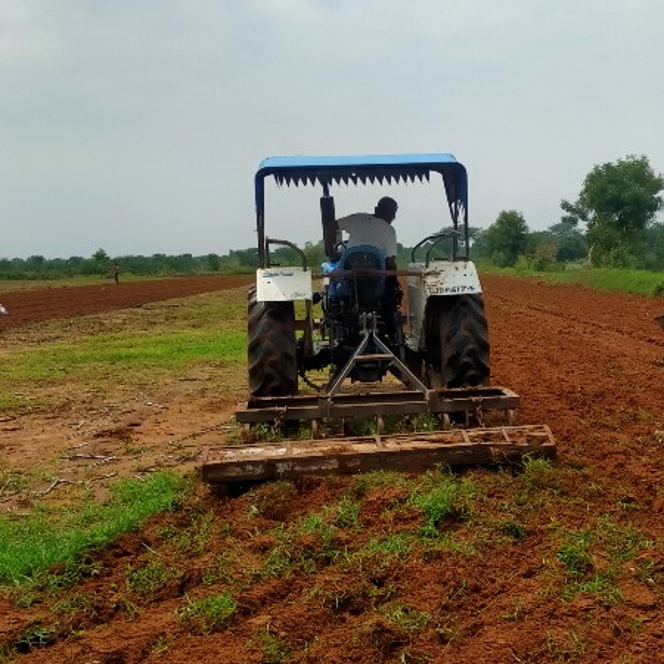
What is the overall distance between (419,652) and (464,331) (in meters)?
3.50

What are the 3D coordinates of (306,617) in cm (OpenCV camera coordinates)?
(-10, 117, 304)

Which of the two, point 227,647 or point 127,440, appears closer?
point 227,647

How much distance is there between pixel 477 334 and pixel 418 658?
3567 mm

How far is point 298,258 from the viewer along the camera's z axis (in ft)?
21.2

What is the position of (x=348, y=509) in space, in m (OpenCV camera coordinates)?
(0.09, 0.97, 4.06)

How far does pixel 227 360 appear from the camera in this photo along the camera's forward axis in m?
11.4

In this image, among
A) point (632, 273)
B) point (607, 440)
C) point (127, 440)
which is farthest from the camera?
point (632, 273)

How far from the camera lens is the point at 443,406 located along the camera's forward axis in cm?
511

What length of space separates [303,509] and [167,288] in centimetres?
3572

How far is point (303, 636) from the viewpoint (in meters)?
2.93

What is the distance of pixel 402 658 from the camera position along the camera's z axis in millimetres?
2715

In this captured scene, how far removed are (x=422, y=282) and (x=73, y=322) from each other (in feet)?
52.1

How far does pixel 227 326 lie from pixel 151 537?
544 inches

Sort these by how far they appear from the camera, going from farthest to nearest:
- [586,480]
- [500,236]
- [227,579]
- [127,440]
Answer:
[500,236] → [127,440] → [586,480] → [227,579]

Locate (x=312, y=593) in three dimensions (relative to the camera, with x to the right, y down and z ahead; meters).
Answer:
(-0.09, 1.13, 3.22)

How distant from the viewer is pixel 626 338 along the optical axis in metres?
12.8

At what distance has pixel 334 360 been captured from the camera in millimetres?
6665

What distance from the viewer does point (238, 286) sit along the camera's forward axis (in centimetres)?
4000

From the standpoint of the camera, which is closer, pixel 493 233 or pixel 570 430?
pixel 570 430

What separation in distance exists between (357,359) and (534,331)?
9.18 m

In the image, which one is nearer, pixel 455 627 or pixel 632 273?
pixel 455 627

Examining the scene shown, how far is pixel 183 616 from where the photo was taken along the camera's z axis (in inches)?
125
